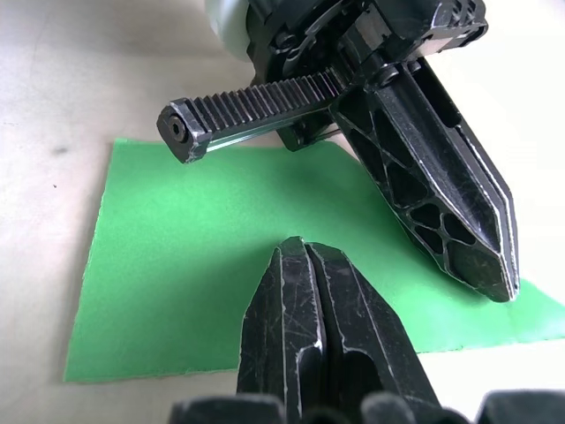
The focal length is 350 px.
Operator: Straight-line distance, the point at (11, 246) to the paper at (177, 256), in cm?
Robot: 4.2
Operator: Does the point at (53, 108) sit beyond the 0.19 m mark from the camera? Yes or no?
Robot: No.
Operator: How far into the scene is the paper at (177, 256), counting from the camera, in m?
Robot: 0.096
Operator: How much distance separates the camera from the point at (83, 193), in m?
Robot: 0.100
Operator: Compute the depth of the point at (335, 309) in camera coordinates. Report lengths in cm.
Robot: 6.4
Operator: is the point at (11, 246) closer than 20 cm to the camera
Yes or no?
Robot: Yes.
